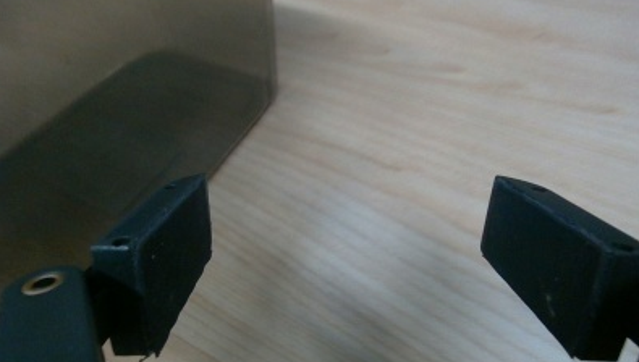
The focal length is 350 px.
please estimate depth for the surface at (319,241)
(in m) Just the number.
0.159
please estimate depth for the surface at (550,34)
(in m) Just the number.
0.245
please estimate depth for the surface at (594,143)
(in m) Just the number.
0.184
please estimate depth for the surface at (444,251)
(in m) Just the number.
0.153
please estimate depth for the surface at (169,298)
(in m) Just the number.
0.071
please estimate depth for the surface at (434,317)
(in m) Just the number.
0.137
